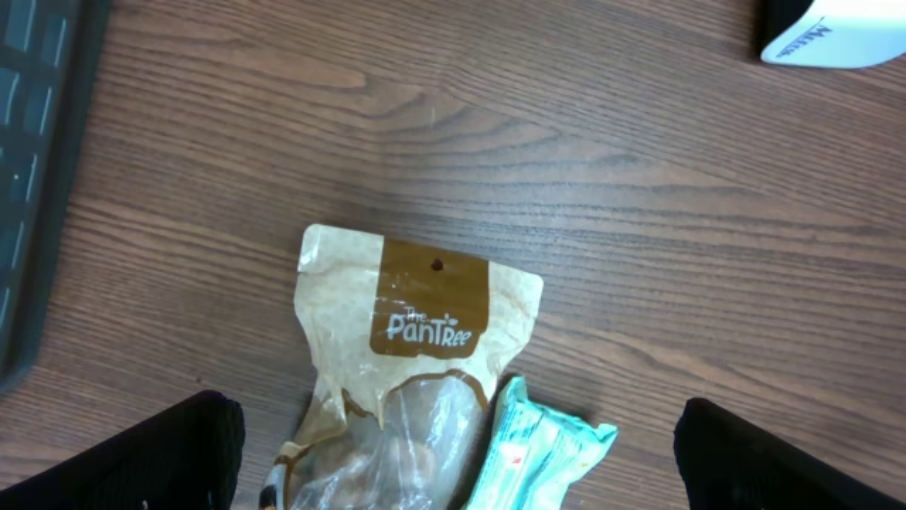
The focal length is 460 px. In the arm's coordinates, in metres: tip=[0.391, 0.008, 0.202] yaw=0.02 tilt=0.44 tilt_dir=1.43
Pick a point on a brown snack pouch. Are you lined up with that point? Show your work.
Brown snack pouch: pixel (416, 313)
Spot straight below the gripper: (431, 311)
Error right in the image ≈ -0.008 m
Error up in the image ≈ -0.001 m
Image right, in the arm's axes = (cos(yaw), sin(yaw)) = (cos(0.02), sin(0.02)) = (1.000, 0.020)
Image up, in the arm's axes = (-sin(yaw), cos(yaw)) = (-0.020, 1.000)
Move = error right · image right + error up · image up = -0.008 · (1.000, 0.020) + (-0.001) · (-0.020, 1.000) = (-0.008, -0.001) m
Goal = tip + move = (0.391, 0.008) + (-0.008, -0.001) = (0.383, 0.007) m
Distance to move = √((-0.008)² + (-0.001)²) = 0.008 m
Lined up (within 0.02 m)? 0.008 < 0.02, so yes
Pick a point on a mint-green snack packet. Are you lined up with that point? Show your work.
Mint-green snack packet: pixel (548, 446)
Spot straight below the gripper: (431, 311)
Error right in the image ≈ 0.071 m
Error up in the image ≈ -0.082 m
Image right, in the arm's axes = (cos(yaw), sin(yaw)) = (cos(0.02), sin(0.02)) = (1.000, 0.020)
Image up, in the arm's axes = (-sin(yaw), cos(yaw)) = (-0.020, 1.000)
Move = error right · image right + error up · image up = 0.071 · (1.000, 0.020) + (-0.082) · (-0.020, 1.000) = (0.073, -0.081) m
Goal = tip + move = (0.391, 0.008) + (0.073, -0.081) = (0.464, -0.073) m
Distance to move = √(0.073² + (-0.081)²) = 0.109 m
Lined up (within 0.02 m)? 0.109 ≥ 0.02, so no
